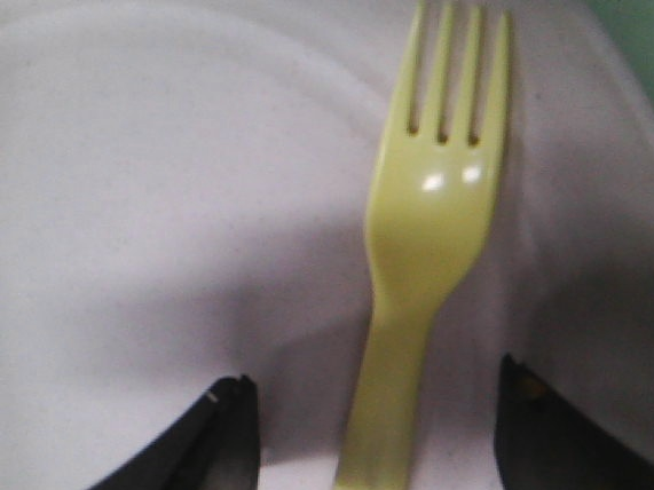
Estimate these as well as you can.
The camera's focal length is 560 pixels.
Input: I need to line up with the plate at x=189, y=142. How far sideways, in cm? Round it.
Output: It comes to 4 centimetres left.
Input: How far into the scene is the plate at x=189, y=142, counting from the camera, in cm? Round it.
Output: 13 centimetres, roughly.
Input: In the wrist image, what vertical offset does the plate at x=189, y=142 have from the end effector's pointing axis, in cm? Round it.
Output: 5 centimetres up relative to the gripper axis.
